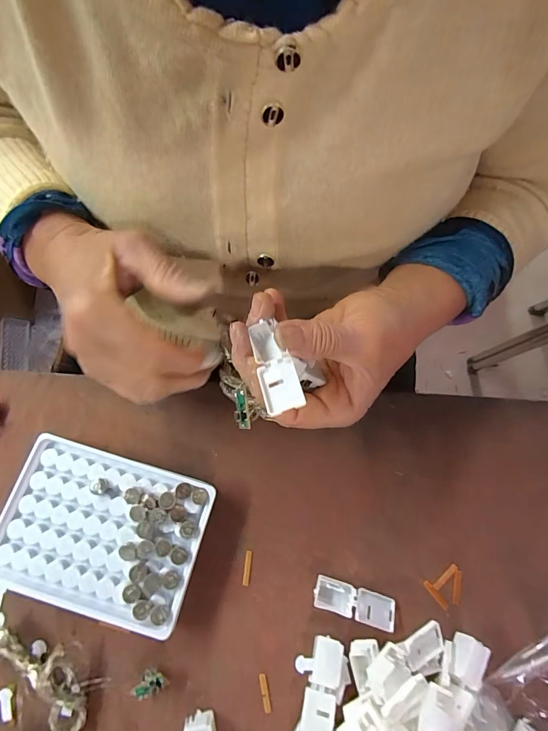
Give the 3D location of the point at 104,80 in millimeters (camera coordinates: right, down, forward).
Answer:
(-85, -143, 189)

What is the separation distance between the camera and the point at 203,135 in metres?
0.206

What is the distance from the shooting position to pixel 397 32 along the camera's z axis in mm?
171

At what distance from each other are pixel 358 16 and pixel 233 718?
39.2 centimetres

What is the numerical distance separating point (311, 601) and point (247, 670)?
59mm

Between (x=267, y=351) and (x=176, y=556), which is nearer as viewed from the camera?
(x=267, y=351)

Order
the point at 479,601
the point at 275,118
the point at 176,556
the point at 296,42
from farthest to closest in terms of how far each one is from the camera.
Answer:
the point at 479,601, the point at 176,556, the point at 275,118, the point at 296,42

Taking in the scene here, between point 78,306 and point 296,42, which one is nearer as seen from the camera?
point 296,42

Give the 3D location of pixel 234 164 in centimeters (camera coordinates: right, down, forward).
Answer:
(-2.3, -11.7, 22.0)

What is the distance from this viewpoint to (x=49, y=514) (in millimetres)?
254

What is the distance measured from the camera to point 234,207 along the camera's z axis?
0.784 feet

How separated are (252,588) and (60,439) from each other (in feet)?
0.564

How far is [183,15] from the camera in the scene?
16.0 centimetres

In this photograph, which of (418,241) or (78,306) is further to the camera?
(418,241)

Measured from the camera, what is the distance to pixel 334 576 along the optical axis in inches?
10.48

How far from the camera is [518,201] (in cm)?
28.6

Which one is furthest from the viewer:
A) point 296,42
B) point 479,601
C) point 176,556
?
point 479,601

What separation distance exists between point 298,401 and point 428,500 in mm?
172

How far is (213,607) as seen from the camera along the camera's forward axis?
26.0 cm

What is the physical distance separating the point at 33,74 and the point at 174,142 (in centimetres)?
7.5

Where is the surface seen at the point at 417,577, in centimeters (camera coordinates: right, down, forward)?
(10.2, 15.2, 27.1)

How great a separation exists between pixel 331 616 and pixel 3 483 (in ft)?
0.833

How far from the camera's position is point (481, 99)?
0.649 ft
